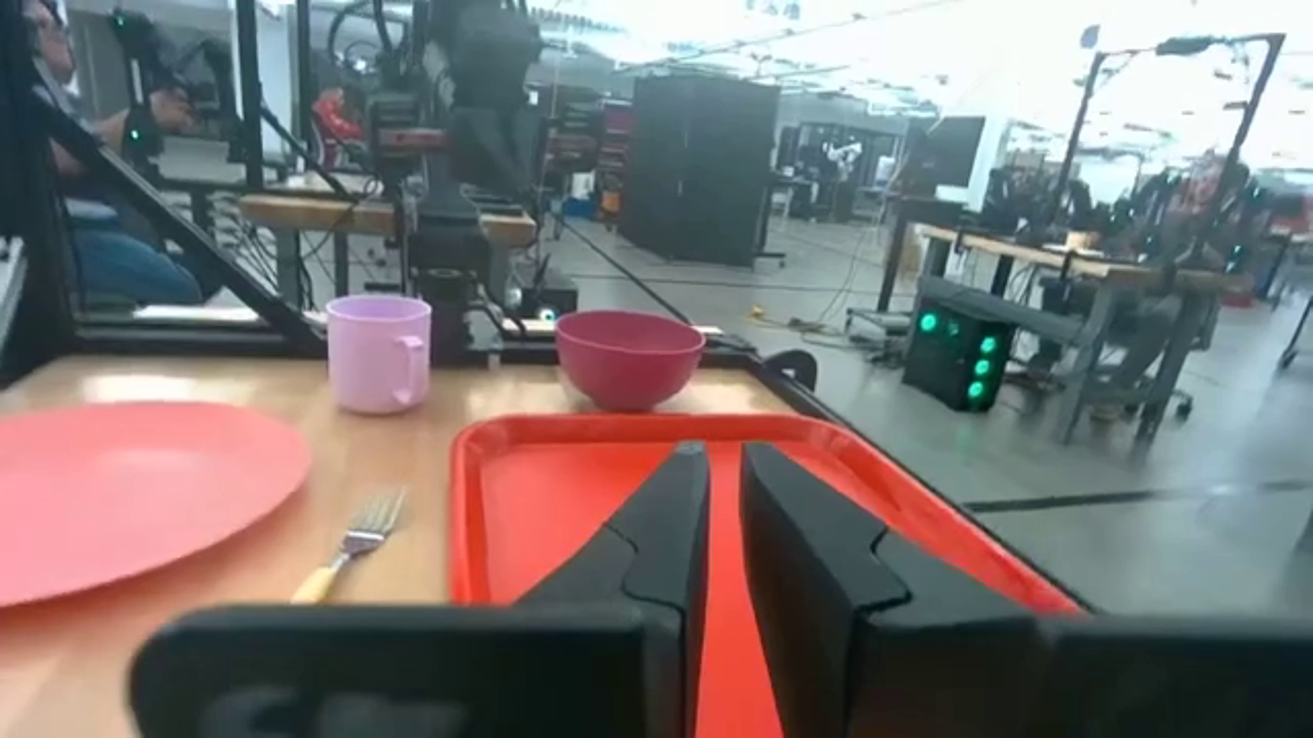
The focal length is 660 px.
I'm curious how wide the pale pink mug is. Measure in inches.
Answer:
3.2 in
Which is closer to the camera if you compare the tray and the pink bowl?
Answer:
the tray
